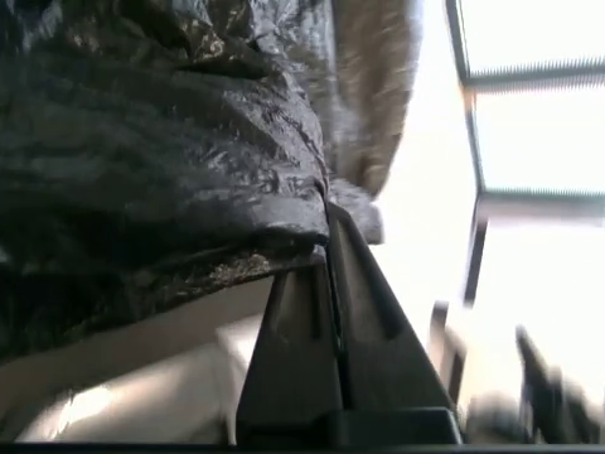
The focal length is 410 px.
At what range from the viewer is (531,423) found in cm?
55.7

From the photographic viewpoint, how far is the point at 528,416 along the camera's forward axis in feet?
1.853

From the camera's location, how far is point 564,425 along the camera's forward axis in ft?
1.768

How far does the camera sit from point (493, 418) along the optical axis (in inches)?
23.08
